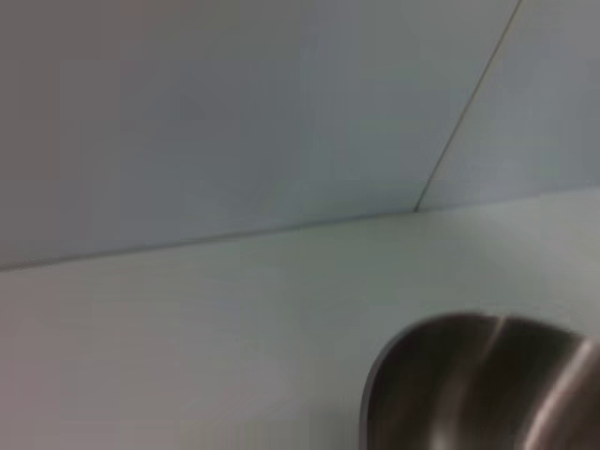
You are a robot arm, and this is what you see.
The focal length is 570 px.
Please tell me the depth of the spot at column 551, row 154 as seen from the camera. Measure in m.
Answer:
Roughly 0.661 metres from the viewpoint.
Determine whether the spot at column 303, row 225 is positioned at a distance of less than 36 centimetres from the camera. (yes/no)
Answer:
No
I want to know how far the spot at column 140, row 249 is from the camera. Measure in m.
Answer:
Looks like 0.418 metres.
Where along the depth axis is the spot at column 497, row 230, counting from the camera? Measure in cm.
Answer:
I'd estimate 60.2 centimetres.
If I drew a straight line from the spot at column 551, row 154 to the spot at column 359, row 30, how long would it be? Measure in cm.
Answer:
My estimate is 36.8 centimetres.
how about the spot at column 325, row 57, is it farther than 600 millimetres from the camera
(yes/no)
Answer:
No
